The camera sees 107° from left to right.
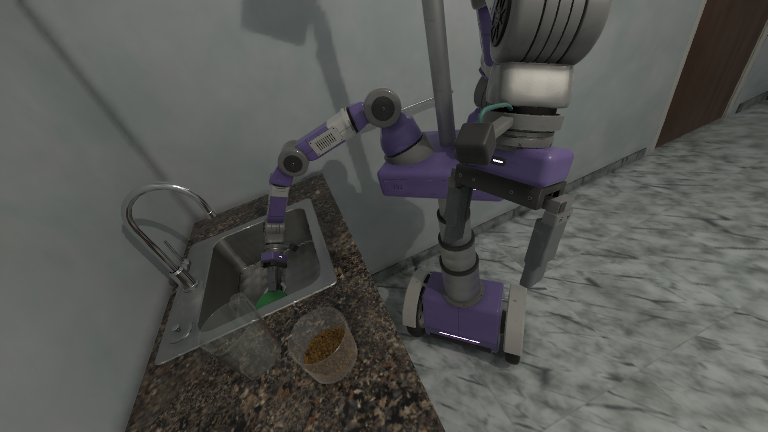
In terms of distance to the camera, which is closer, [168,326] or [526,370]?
[168,326]

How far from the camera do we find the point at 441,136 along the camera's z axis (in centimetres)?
90.2

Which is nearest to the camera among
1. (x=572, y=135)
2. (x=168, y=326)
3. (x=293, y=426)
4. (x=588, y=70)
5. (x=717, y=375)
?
(x=293, y=426)

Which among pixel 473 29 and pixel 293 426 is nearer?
pixel 293 426

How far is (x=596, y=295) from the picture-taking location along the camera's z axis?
5.062 ft

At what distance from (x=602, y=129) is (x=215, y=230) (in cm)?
247.8

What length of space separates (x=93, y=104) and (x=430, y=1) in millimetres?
1145

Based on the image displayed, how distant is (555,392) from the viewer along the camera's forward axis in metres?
1.251

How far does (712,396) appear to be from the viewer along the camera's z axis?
112.2cm

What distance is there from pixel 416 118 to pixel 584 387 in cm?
144.5

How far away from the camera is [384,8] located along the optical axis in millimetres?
1183

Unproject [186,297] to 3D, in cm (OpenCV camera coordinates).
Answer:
(-62.9, 25.9, 91.5)

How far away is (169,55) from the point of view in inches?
40.24

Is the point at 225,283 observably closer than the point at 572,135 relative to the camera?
Yes

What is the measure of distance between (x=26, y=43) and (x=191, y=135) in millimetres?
451

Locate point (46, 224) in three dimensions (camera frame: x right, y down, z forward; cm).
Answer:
(-75.9, 1.9, 64.6)

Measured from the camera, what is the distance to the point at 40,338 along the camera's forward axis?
54.3cm

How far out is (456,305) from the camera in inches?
49.98

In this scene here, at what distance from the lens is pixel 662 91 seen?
204.1cm

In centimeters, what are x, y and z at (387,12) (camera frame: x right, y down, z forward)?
(1.5, -84.6, 119.4)

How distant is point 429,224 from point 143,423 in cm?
155.6

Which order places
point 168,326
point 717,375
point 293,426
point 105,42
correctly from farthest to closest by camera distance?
point 717,375 → point 105,42 → point 168,326 → point 293,426

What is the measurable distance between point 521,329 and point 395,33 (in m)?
1.357
